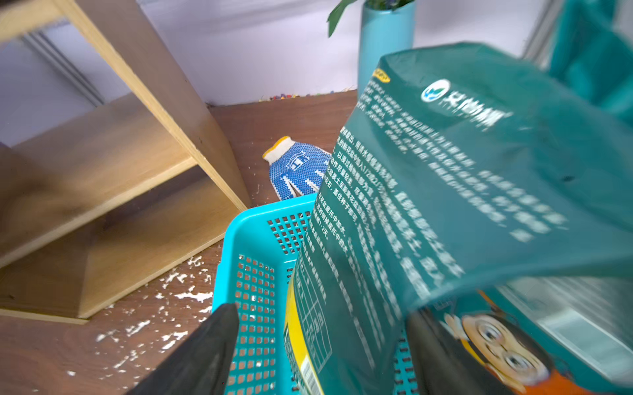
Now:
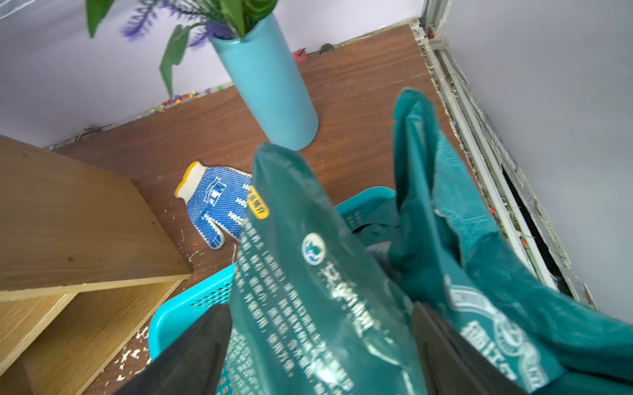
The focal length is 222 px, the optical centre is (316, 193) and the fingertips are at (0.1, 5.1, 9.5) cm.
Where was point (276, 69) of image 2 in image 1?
[401, 46]
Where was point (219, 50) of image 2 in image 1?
[365, 22]
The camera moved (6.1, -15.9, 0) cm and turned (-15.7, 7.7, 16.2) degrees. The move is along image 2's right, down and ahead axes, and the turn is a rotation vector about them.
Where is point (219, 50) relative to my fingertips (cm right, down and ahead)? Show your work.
In image 1: (365, 22)
Lens distortion: small
Corrected for the turn = (365, 22) rotated by (15.7, -7.7, -16.2) degrees = (270, -108)
Disparity in y = -108 - 50 = -158 px
Pixels from centre = -108 - 193 = -301 px
Depth = (focal length * move down - pixels from centre * move ahead) / disparity = (222 * (-15.9) - (-301) * 0) / (-158) = (-3529.8 - 0) / (-158) = -3529.8 / (-158) = 22.3 cm
Right of the camera ~ -9.8 cm
Down from the camera ~ -13.4 cm
Offset = (right, down, depth) - fingertips = (-9.8, -13.4, 22.3) - (0.1, 5.1, 9.5) = (-9.9, -18.5, 12.8) cm
Would the fingertips close on that exact spot? no
